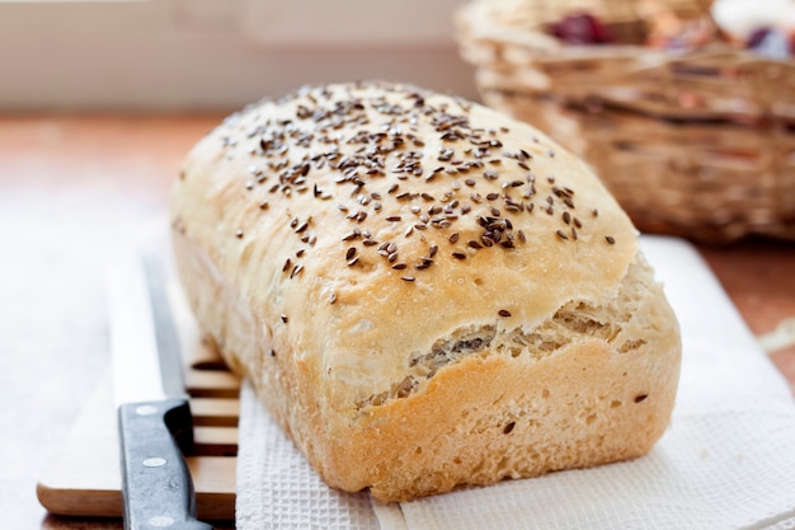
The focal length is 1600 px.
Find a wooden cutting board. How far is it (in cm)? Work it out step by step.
Pixel: (100, 453)
Edge pixels: (42, 503), (238, 389)
Size in the image = sqrt((238 - 42)**2 + (503 - 389)**2) = 227 px
Physical size ~ 8.1 cm
Depth = focal length * physical size / size in the image = 1600 * 8.1 / 227 = 57.1 cm
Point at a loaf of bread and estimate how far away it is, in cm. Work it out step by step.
Pixel: (423, 291)
Edge pixels: (183, 169), (671, 409)
Size in the image = sqrt((671 - 183)**2 + (409 - 169)**2) = 544 px
Physical size ~ 18.5 cm
Depth = focal length * physical size / size in the image = 1600 * 18.5 / 544 = 54.4 cm
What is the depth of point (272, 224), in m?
0.58
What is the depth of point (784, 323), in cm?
70.9
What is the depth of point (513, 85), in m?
0.80
